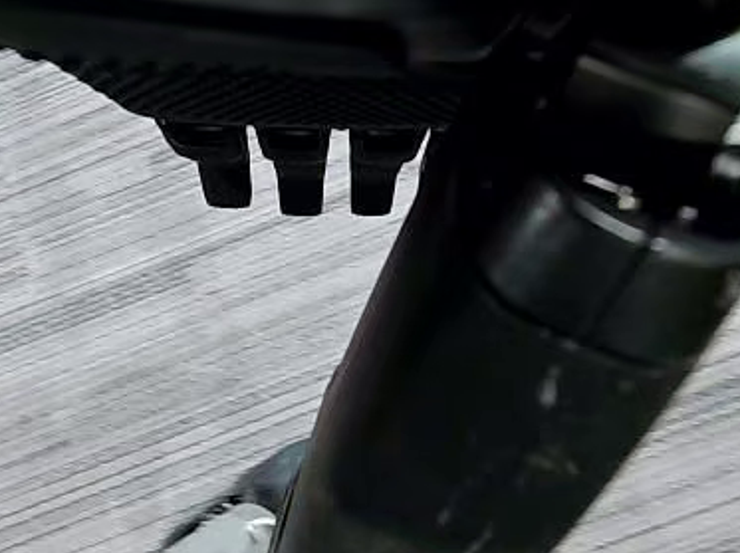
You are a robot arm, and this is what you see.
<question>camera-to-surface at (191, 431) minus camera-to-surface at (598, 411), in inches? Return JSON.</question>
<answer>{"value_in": 21.7}</answer>
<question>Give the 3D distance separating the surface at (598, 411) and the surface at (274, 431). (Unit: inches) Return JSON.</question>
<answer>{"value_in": 22.6}</answer>
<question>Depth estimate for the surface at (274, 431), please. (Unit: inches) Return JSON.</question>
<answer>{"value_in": 23.9}</answer>
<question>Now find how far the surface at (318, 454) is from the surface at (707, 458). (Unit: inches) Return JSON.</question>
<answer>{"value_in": 22.3}</answer>
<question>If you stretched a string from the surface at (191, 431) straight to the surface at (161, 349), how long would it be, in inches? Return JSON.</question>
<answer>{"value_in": 3.7}</answer>
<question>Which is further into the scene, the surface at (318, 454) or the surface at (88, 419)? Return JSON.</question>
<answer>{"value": "surface at (88, 419)"}</answer>
